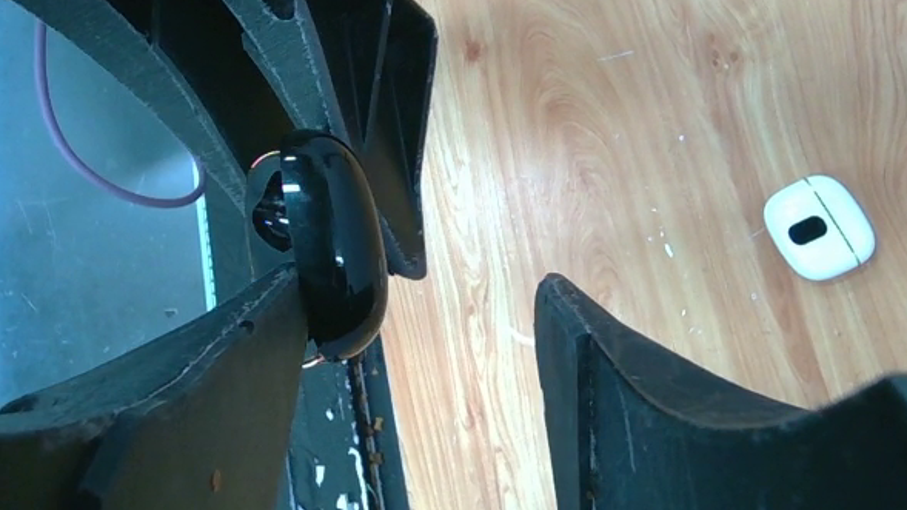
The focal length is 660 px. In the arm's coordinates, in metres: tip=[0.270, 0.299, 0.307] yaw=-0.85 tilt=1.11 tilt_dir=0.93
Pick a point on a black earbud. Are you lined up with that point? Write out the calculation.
Black earbud: pixel (314, 216)
Going straight down, the gripper lands at: (626, 308)
Offset right in the image: about -0.017 m
Offset up in the image: about 0.014 m
Image right, in the arm's axes = (cos(yaw), sin(yaw)) = (cos(-0.85), sin(-0.85)) = (0.660, -0.751)
Image up, in the arm's axes = (-sin(yaw), cos(yaw)) = (0.751, 0.660)
Move = offset right * image right + offset up * image up = -0.017 * (0.660, -0.751) + 0.014 * (0.751, 0.660) = (-0.001, 0.022) m
New position = tip + move = (0.270, 0.299) + (-0.001, 0.022) = (0.269, 0.321) m
Length of the move = sqrt((-0.001)^2 + 0.022^2) = 0.022 m
Lined up (within 0.02 m)? 0.022 >= 0.02, so no
